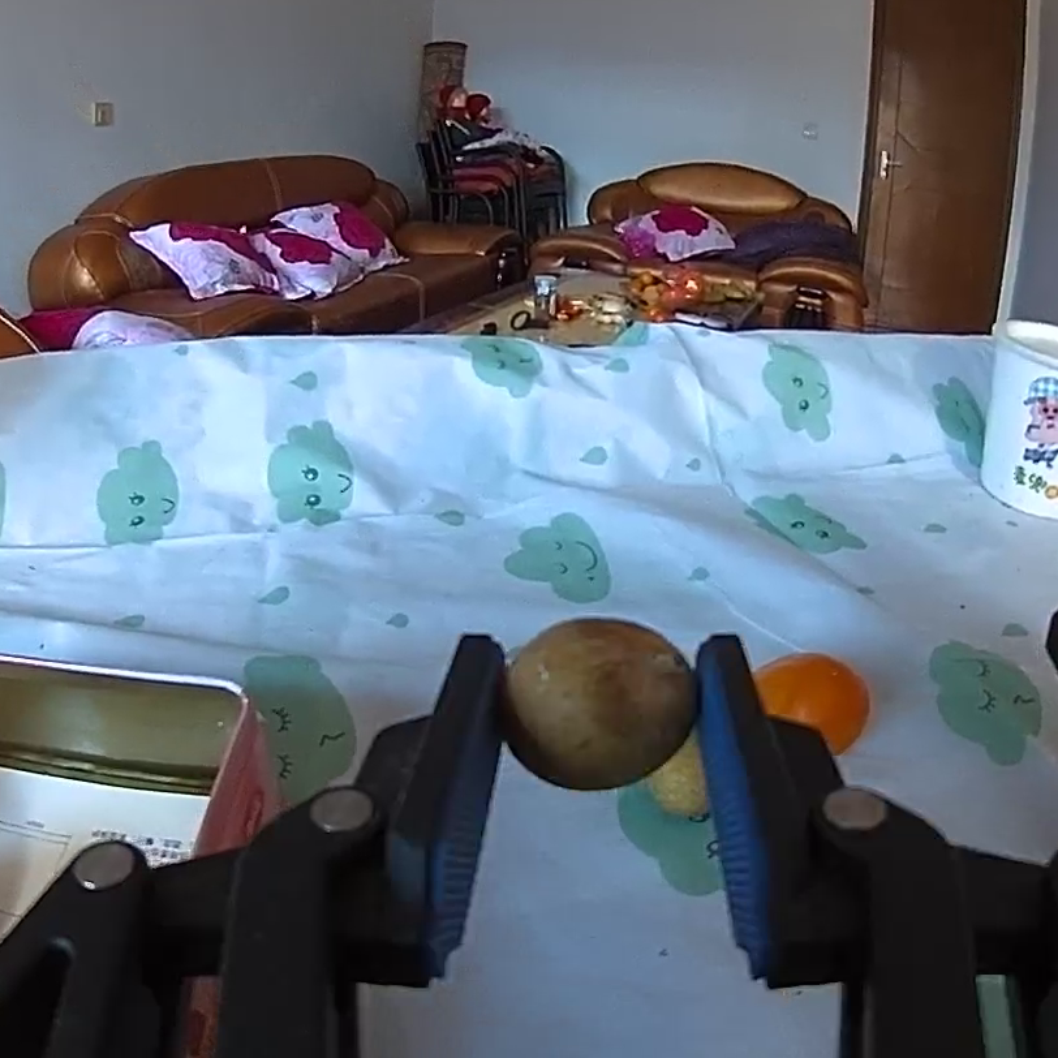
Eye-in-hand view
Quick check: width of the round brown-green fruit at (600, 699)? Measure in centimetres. Somewhere near 3 centimetres.
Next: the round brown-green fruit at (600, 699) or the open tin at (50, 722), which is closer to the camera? The round brown-green fruit is in front.
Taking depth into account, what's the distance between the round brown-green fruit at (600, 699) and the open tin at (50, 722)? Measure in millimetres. Around 192 millimetres, point to point.
